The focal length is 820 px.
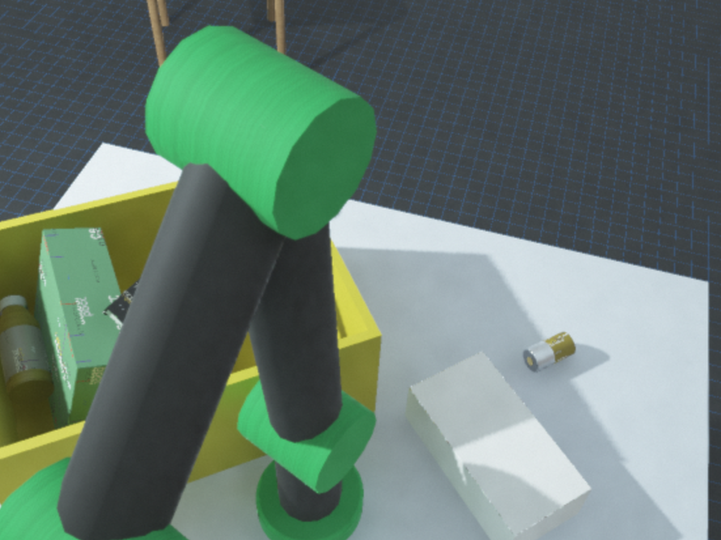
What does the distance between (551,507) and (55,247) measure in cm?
60.7

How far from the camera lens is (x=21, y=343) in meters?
0.94

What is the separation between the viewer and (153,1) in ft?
8.30

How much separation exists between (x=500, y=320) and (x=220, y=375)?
2.205 feet

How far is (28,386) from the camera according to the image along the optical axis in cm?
91.8

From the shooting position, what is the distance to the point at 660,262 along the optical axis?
7.777 feet

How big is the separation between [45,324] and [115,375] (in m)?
0.54

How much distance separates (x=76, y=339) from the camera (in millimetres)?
848

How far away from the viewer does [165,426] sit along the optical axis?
0.47 m

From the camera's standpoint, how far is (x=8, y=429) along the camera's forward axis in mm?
924

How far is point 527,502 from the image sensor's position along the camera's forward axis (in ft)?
2.83

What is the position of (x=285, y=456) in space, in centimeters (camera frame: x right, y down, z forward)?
(-6.7, 17.0, 75.1)

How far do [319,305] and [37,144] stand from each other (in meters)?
2.27

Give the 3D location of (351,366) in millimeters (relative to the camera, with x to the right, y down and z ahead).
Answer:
(-10, 105, 893)

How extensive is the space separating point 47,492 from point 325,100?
0.28 metres

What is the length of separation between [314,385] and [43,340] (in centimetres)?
45.8

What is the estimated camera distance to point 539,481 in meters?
0.88

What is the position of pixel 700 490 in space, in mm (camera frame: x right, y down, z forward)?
(403, 262, 945)
